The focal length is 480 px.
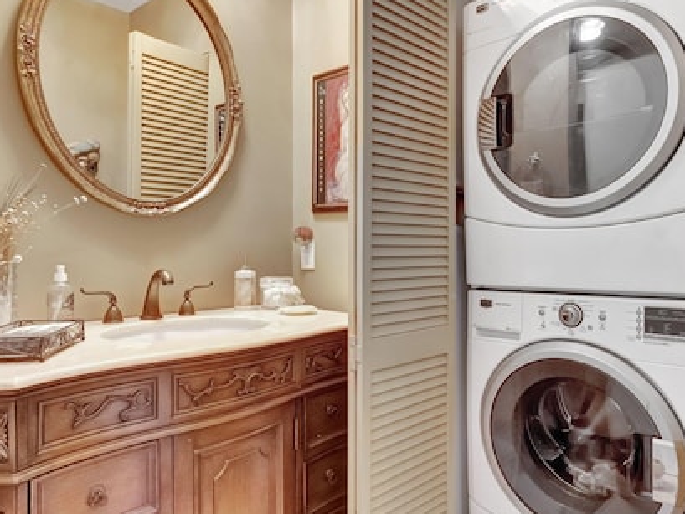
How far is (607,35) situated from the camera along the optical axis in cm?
118

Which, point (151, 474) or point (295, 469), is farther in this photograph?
point (295, 469)

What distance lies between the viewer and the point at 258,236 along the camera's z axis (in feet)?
6.85

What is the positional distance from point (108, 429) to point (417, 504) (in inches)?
32.5

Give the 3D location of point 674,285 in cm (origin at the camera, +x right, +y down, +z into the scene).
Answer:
(79, 7, 107)

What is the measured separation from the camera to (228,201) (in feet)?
6.55

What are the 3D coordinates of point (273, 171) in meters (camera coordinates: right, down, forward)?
(-0.29, -0.37, 2.15)

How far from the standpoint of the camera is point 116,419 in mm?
1090

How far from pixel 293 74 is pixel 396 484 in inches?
68.9

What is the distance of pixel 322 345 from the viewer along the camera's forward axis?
1.49 metres

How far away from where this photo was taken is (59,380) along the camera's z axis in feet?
3.28

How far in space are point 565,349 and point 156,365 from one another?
1.01m

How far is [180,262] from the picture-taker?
6.08 feet

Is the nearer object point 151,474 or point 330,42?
point 151,474

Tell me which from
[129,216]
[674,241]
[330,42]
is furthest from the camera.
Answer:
[330,42]

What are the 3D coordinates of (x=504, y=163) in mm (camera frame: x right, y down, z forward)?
(492, -281, 1401)

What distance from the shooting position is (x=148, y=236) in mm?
1774

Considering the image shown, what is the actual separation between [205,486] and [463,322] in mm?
879

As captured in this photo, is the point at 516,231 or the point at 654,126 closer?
the point at 654,126

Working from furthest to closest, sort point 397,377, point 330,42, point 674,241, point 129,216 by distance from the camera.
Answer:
1. point 330,42
2. point 129,216
3. point 397,377
4. point 674,241

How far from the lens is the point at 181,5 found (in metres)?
1.85

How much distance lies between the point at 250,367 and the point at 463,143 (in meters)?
0.94

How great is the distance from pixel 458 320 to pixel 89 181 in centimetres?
126
